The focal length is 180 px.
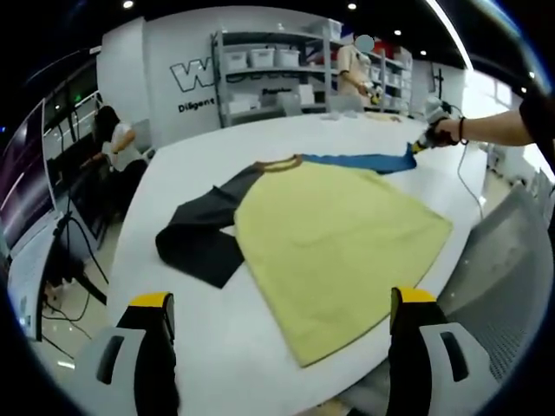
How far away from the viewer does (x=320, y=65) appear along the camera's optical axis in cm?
215.2

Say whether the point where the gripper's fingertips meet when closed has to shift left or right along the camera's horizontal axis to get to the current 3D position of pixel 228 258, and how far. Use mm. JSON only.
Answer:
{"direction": "left", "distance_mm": 73}

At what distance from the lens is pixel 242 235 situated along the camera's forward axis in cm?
28.3

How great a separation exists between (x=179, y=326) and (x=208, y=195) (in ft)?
0.931

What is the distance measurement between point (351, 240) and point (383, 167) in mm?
310

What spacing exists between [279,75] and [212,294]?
3131 millimetres

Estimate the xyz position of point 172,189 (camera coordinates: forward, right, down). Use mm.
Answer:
(439, -299, -51)

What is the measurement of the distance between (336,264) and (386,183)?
265mm

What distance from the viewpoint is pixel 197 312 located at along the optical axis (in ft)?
0.601

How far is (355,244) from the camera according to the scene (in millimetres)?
253

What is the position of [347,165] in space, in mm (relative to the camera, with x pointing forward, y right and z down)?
(468, 178, -116)

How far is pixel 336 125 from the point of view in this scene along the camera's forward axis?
3.007 feet

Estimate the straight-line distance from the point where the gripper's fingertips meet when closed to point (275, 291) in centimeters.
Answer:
9.6

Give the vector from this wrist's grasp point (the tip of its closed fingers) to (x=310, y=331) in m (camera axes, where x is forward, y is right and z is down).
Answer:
(0.036, 0.032, 0.079)

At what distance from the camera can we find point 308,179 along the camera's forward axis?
1.358ft

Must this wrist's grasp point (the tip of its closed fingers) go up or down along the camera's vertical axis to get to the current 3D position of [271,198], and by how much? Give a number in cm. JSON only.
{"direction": "up", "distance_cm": 7.0}

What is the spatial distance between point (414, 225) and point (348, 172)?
0.219 m

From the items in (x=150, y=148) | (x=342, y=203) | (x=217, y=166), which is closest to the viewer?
(x=342, y=203)

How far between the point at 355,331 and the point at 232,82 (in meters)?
2.897

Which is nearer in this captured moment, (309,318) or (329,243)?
(309,318)

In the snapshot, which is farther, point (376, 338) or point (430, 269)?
point (430, 269)

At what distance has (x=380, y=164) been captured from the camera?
468 millimetres

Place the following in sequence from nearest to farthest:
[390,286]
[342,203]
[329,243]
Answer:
[390,286] < [329,243] < [342,203]

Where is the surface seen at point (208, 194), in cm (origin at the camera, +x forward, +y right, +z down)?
(39.0, -16.3, -3.0)

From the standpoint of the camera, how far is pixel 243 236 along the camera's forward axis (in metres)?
0.282

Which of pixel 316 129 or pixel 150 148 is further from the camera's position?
pixel 150 148

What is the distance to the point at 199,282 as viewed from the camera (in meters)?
0.219
